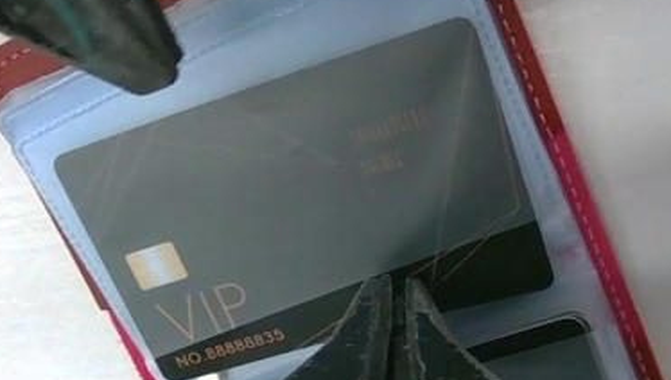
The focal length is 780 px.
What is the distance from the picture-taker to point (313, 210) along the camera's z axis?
15.0 centimetres

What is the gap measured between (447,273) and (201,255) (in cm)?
4.9

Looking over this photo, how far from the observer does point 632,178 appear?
142mm

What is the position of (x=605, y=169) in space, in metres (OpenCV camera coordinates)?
(0.051, -0.004, 0.143)

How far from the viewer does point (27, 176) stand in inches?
6.39

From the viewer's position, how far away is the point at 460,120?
140 millimetres

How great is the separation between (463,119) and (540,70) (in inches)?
0.68

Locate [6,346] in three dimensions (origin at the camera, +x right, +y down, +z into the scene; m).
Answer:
(-0.075, 0.036, 0.184)

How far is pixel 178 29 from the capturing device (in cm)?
14.7

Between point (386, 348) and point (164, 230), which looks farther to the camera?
point (164, 230)

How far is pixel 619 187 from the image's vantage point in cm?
14.3

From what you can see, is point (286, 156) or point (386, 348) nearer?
point (386, 348)

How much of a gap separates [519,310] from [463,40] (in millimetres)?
52

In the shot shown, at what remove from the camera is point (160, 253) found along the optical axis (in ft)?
0.521

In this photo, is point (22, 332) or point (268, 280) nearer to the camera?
point (268, 280)

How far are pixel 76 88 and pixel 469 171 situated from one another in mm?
77

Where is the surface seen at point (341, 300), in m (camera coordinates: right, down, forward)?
(0.002, 0.022, 0.153)

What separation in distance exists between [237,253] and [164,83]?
0.158ft

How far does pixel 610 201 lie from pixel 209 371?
89mm

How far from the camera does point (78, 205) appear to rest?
160 mm

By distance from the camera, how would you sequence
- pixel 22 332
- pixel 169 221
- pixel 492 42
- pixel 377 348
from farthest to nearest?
pixel 22 332 → pixel 169 221 → pixel 492 42 → pixel 377 348

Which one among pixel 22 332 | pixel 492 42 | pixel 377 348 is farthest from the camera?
pixel 22 332

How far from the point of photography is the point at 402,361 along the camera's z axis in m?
0.101
